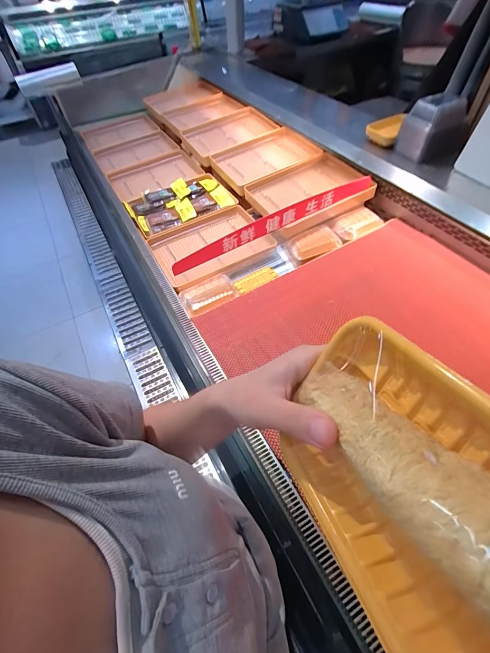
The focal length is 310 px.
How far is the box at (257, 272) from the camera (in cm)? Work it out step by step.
Edges: (233, 285), (290, 255)
Real size: about 22.4 cm
Size in pixels = sqrt((290 - 233)^2 + (285 - 255)^2) = 64 px
Depth = focal length * real size / size in pixels = 310 * 22.4 / 64 = 108.5 cm
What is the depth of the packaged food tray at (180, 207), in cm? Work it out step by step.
Edges: (134, 222), (224, 187)
Real size: about 39.5 cm
Size in pixels = sqrt((224 - 134)^2 + (222 - 187)^2) = 97 px
Depth = focal length * real size / size in pixels = 310 * 39.5 / 97 = 126.2 cm
